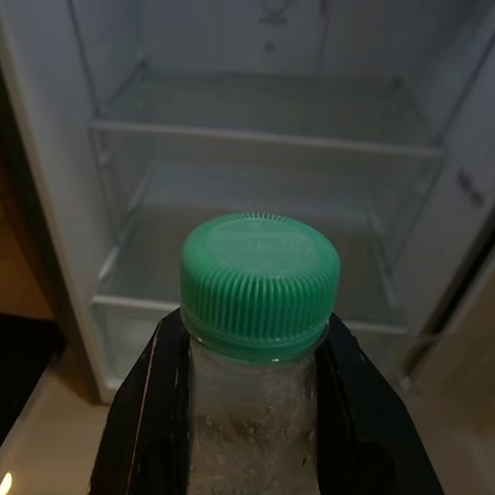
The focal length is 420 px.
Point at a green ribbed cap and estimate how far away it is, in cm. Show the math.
Pixel: (261, 272)
Opposite edges: (181, 280), (336, 295)
Size in the image = sqrt((336 - 181)^2 + (295 - 280)^2) = 156 px
Actual size ≈ 2.7 cm
Distance = focal length * actual size / size in the image = 420 * 2.7 / 156 = 7.3 cm
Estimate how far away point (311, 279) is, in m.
0.07
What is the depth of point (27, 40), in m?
0.38
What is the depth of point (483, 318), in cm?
36.1
